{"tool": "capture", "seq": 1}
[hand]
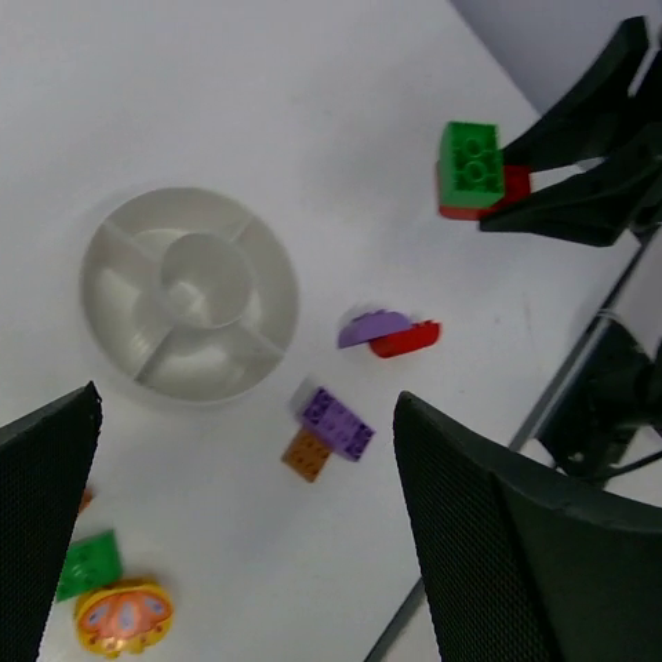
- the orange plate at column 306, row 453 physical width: 35 mm.
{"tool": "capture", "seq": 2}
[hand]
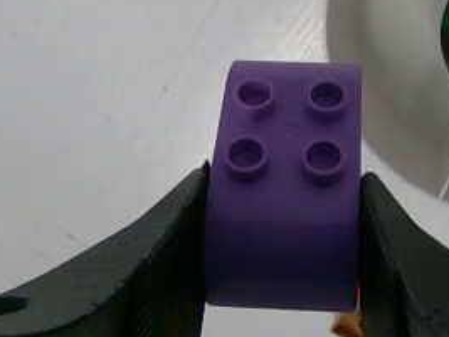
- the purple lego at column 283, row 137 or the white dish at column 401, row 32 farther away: The white dish.
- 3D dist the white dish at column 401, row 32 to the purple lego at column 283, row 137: 193 mm.
